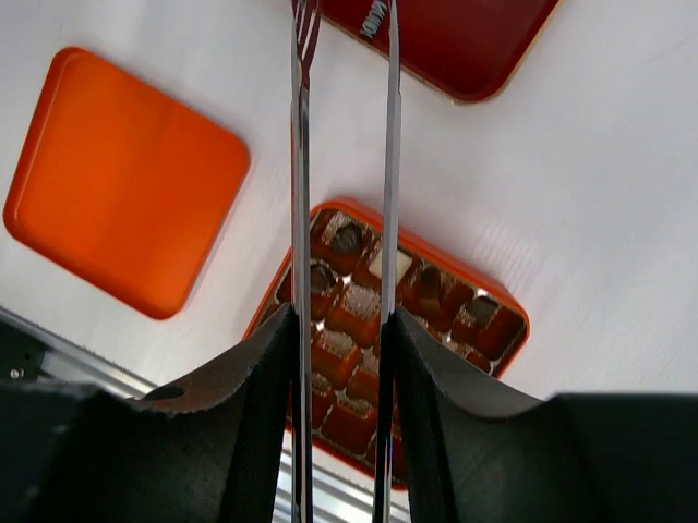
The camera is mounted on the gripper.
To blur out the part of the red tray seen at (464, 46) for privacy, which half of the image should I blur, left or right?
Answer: Right.
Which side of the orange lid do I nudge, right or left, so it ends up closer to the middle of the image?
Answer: Left.
